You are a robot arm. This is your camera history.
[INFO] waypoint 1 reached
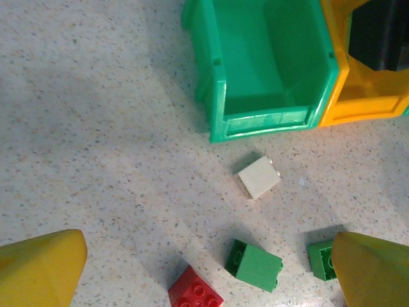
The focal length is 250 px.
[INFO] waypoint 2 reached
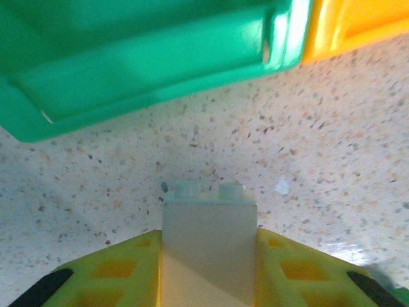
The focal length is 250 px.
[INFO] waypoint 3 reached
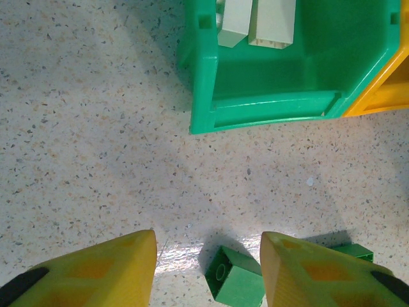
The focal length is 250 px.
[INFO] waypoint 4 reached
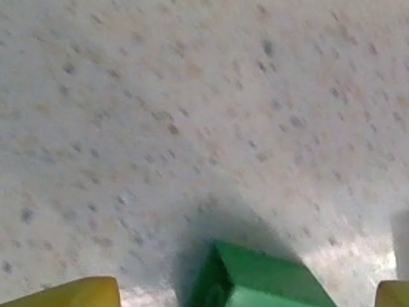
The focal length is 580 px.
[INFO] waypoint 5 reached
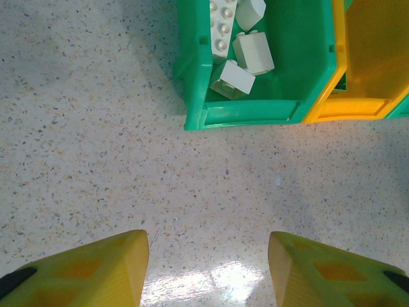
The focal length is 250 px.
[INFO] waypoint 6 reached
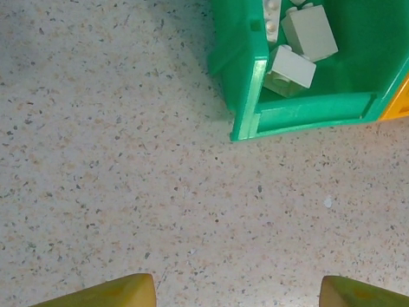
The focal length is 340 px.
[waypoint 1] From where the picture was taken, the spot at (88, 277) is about 8.7 in away.
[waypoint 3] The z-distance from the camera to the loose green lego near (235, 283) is 7.5 in.
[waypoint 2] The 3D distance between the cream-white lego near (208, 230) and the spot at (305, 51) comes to 3.1 in.
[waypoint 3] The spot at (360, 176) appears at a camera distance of 9.7 in.
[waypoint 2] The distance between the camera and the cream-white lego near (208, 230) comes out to 3.2 in.
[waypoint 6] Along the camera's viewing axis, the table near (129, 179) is 9.1 in out.
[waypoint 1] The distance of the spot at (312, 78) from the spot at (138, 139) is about 7.3 in.
